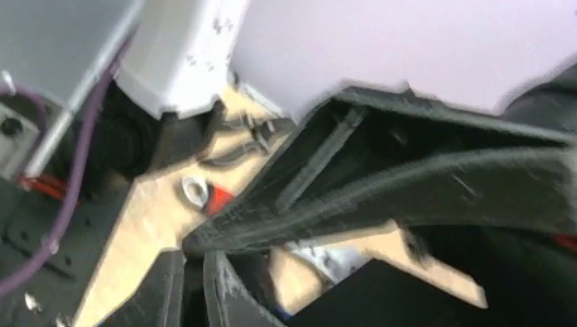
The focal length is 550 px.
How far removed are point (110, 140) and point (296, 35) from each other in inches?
14.36

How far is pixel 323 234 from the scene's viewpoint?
0.559 feet

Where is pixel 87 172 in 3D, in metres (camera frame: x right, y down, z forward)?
(-0.164, 0.007, 0.431)

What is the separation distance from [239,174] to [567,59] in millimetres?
390

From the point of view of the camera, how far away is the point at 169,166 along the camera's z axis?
397mm

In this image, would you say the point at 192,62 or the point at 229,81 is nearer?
the point at 192,62

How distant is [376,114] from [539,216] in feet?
0.20

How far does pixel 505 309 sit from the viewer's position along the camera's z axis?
198 mm

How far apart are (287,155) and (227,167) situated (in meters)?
0.41

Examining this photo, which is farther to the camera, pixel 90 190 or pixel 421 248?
pixel 90 190

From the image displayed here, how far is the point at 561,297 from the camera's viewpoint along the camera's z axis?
17.5 centimetres

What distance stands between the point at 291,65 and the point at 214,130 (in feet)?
1.08

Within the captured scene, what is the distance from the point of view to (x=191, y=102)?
1.216ft

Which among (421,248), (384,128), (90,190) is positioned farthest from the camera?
(90,190)

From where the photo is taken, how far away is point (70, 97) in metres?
0.50

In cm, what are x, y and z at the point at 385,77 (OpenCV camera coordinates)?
(11.8, -10.7, 71.6)

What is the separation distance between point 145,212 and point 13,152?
133mm

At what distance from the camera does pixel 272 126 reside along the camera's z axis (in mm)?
672

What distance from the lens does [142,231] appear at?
492 millimetres

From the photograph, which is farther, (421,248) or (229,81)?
(229,81)

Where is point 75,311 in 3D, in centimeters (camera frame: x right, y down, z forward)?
(-16.9, 11.8, 41.3)

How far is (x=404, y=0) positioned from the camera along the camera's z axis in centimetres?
63.6

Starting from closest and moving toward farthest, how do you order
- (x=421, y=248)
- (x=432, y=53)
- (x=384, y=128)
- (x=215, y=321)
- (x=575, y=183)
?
1. (x=215, y=321)
2. (x=575, y=183)
3. (x=384, y=128)
4. (x=421, y=248)
5. (x=432, y=53)
